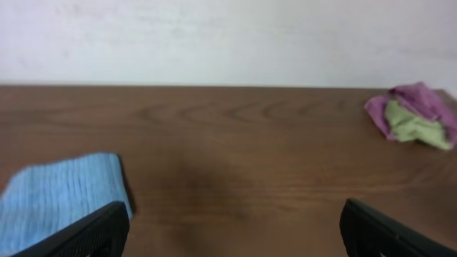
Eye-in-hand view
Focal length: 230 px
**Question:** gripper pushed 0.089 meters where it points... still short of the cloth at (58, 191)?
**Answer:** yes

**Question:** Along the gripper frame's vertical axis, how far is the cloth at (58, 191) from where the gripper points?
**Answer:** The up/down offset of the cloth at (58, 191) from the tool axis, in the gripper's own frame, is 0.154 meters down.

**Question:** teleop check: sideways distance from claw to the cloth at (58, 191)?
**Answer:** Relative to the jaws, the side-to-side position of the cloth at (58, 191) is 0.247 meters left.

